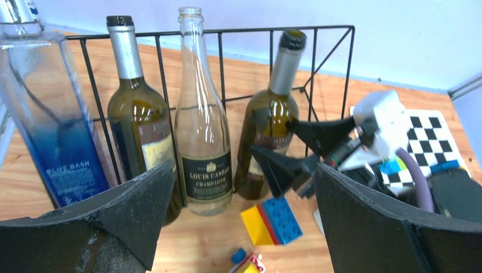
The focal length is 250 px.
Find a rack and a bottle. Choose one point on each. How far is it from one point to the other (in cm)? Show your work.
Rack: pixel (156, 35), depth ≈ 31.4 cm
Bottle: pixel (201, 129), depth ≈ 34.2 cm
Difference across the image ≈ 13.1 cm
Depth difference = 34.2 - 31.4 = 2.8 cm
Distance = sqrt(difference across the image^2 + depth difference^2) = sqrt(13.1^2 + 2.8^2) = 13.4 cm
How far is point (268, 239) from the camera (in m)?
0.418
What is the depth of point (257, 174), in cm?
37.9
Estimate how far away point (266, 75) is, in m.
0.610
